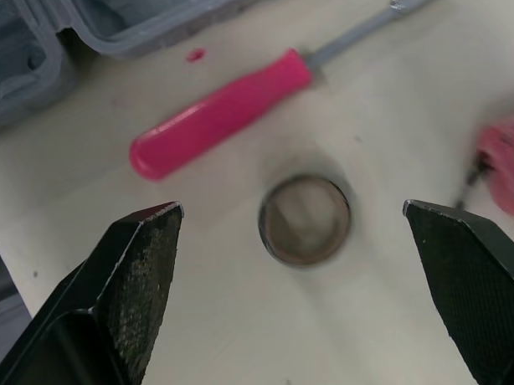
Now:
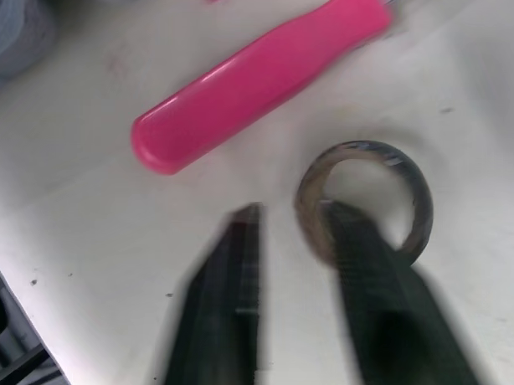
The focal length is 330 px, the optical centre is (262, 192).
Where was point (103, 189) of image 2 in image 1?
[102, 195]
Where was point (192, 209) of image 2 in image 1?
hidden
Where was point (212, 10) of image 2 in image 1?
[192, 68]
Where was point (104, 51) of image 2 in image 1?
[111, 93]
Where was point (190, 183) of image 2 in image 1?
[171, 191]
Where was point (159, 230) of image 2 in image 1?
hidden
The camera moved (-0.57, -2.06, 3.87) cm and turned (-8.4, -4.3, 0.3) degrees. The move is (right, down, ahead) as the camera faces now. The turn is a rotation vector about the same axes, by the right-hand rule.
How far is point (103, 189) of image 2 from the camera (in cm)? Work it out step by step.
Match in image 1: (102, 195)
Lens distortion: small
Corrected for the turn = (102, 195) rotated by (8.4, 4.3, -0.3) degrees = (130, 148)
Shift in y = 148 - 189 = -41 px
Pixels from centre = 148 - 192 = -44 px
Depth = (focal length × move down - pixels from centre × move ahead) / shift = (330 × (-2.06) - (-44) × 3.87) / (-41) = (-679.8 - (-170.28)) / (-41) = -509.52 / (-41) = 12.4 cm
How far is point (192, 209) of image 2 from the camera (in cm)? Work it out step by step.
Match in image 1: hidden, so can't triangulate
Depth by eye ≈ 12.2 cm
